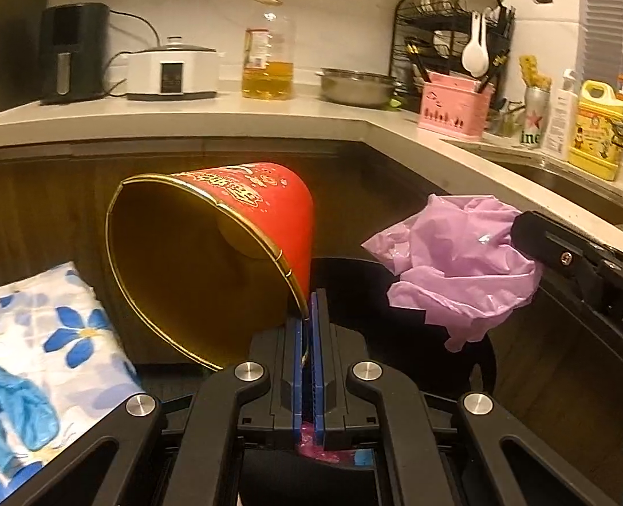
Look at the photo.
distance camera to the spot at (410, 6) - 1.054 metres
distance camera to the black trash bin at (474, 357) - 0.271 metres
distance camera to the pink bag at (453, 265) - 0.163 metres
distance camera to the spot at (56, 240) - 0.673 metres
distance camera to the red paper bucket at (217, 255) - 0.166 metres
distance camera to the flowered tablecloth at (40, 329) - 0.303 metres
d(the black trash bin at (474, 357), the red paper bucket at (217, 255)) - 0.230 metres
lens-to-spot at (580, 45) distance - 0.639 metres
